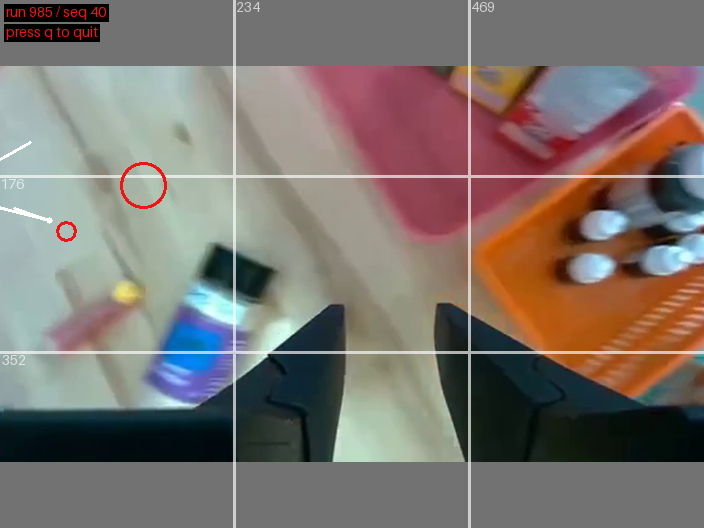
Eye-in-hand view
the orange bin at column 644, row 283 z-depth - 27.2cm
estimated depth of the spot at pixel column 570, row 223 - 27.9cm
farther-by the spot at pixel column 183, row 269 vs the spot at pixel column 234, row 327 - 4.5cm
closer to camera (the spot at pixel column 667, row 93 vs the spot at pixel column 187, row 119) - The spot at pixel column 667, row 93
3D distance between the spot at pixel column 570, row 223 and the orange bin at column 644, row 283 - 6.2cm
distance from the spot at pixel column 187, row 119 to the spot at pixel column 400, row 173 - 16.1cm
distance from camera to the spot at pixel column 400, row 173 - 29.2cm
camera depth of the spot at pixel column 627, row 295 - 27.2cm
